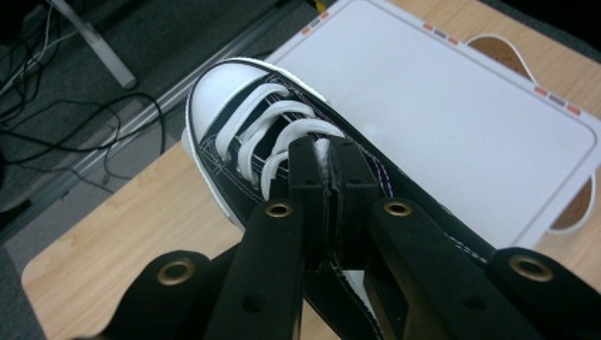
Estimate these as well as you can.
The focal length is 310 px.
Prompt: Estimate the distance from the camera to pixel x=145, y=225. (in cm)
Response: 42.5

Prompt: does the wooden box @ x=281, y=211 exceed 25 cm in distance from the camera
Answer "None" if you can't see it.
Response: None

Prompt: In terms of distance from the camera, does pixel x=306, y=166 exceed pixel x=36, y=37?
Response: Nope.

